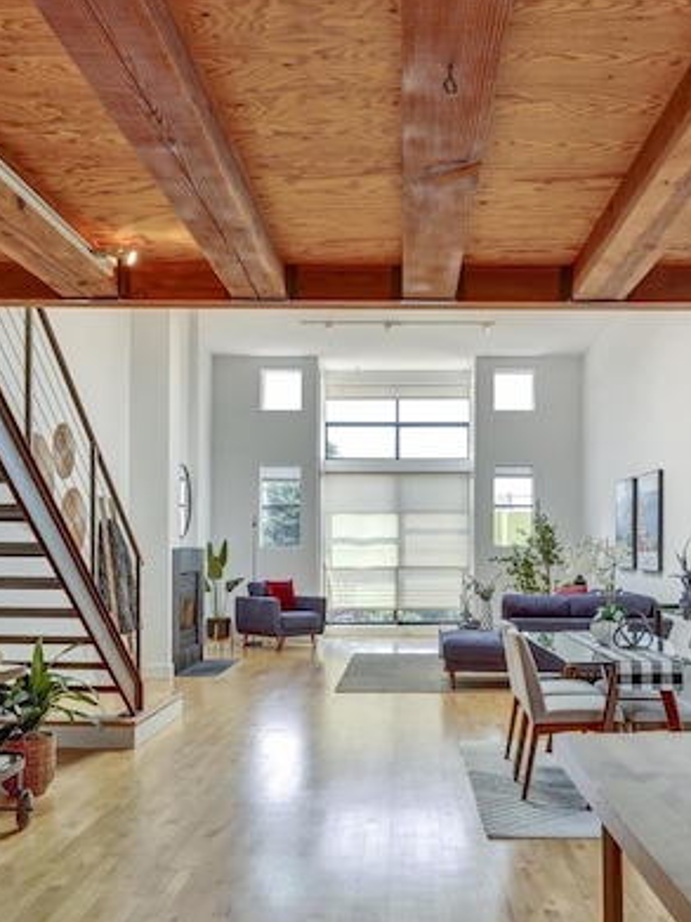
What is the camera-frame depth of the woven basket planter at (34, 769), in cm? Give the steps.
Edge pixels: (37, 730), (38, 797)
Physical span across the view ≈ 33.0 cm
Span in the image = √((38 − 37)² + (797 − 730)²) = 67 px
Focal length ≈ 960 px
Depth = focal length × physical span / span in the image = 960 × 33.0 / 67 = 472.8 cm
